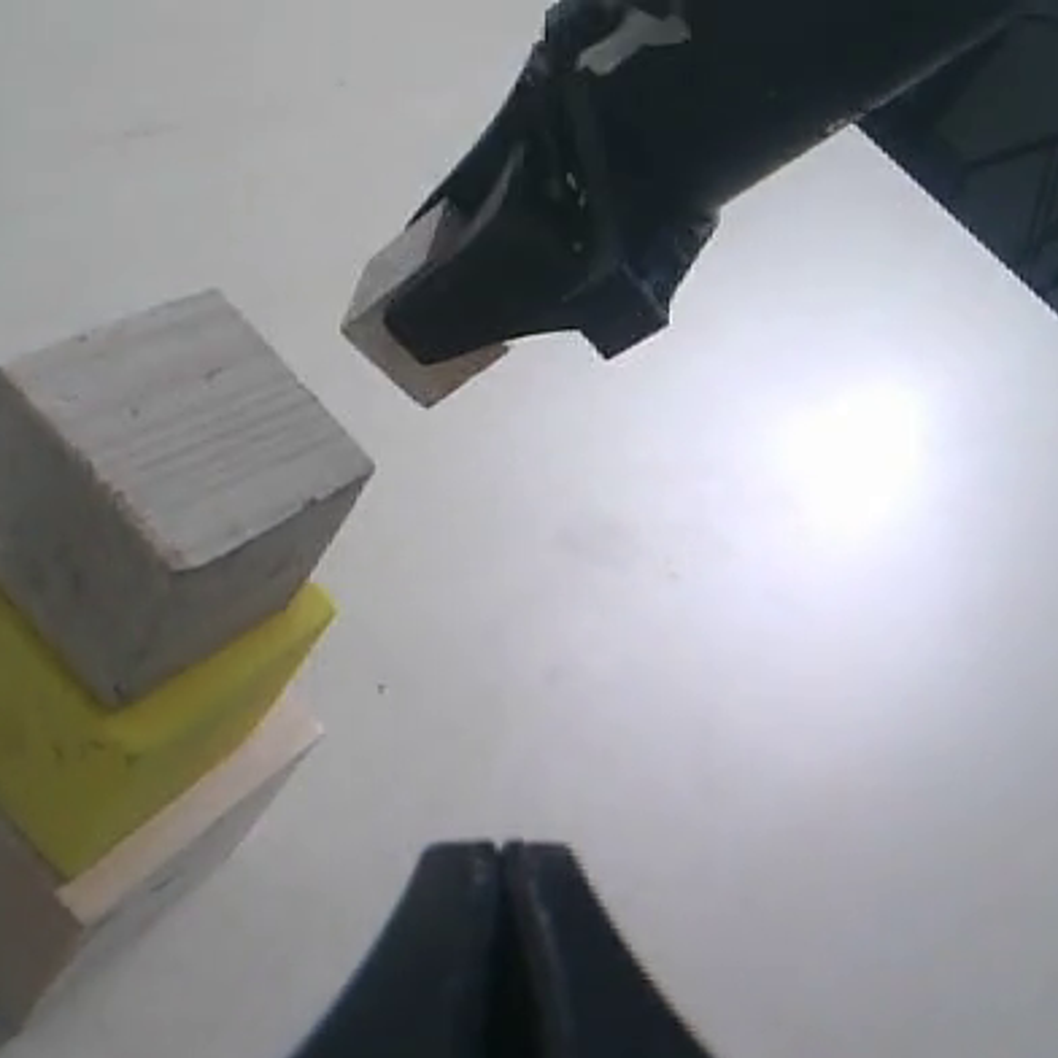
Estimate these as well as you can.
Would the small cube at (157, 484) make it through a 8.6 centimetres-wide passage? Return a boolean.
Answer: true
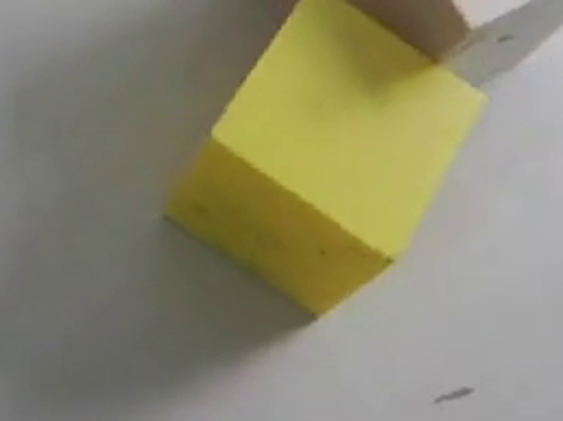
Would the yellow cube make it through a 2.6 centimetres-wide passage? Return a boolean.
Answer: false
